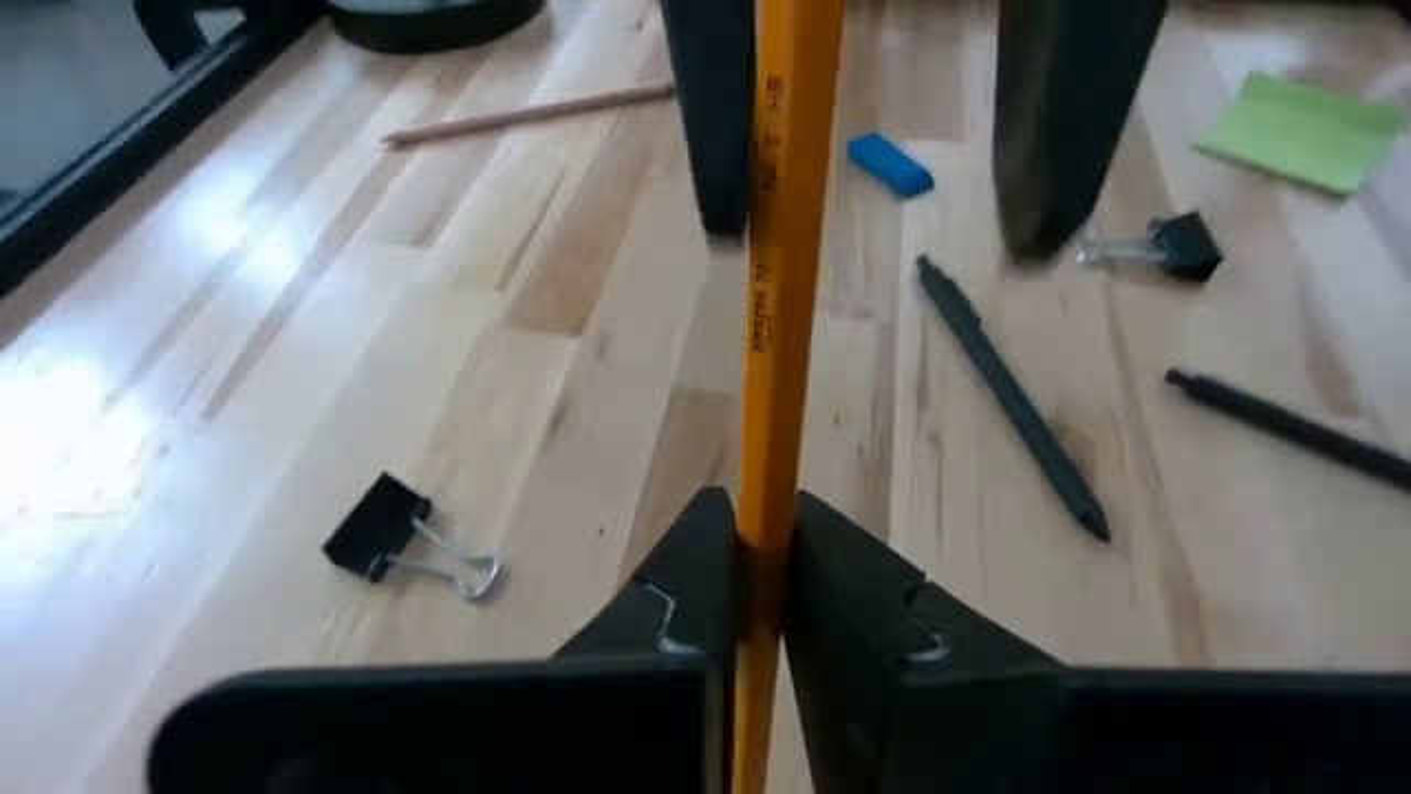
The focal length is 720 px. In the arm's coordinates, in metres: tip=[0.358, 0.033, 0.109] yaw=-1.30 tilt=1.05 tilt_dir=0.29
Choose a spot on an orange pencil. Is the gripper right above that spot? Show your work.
Orange pencil: pixel (772, 331)
Spot straight below the gripper: (776, 527)
Offset right in the picture ≈ -0.002 m
Offset up in the picture ≈ -0.001 m
Picture right, in the arm's axes = (cos(yaw), sin(yaw)) = (cos(-1.30), sin(-1.30)) = (0.267, -0.964)
Picture up, in the arm's axes = (-sin(yaw), cos(yaw)) = (0.964, 0.267)
Move = offset right × picture right + offset up × picture up = -0.002 × (0.267, -0.964) + (-0.001) × (0.964, 0.267) = (-0.001, 0.002) m
Target = tip + move = (0.358, 0.033) + (-0.001, 0.002) = (0.357, 0.035) m
Distance to move = √((-0.001)² + 0.002²) = 0.002 m
Lined up (within 0.02 m)? 0.002 < 0.02, so yes
